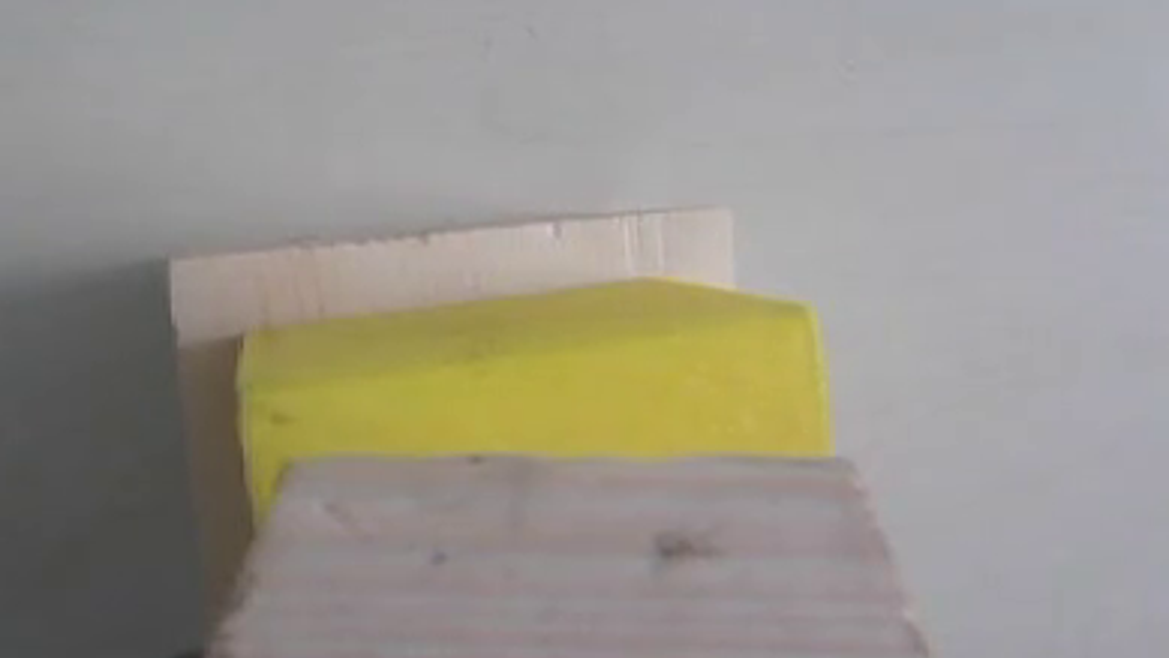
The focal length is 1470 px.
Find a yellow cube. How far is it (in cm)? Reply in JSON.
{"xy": [641, 368], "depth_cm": 15.0}
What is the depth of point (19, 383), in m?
0.269
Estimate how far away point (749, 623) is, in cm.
9.7
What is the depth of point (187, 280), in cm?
19.8
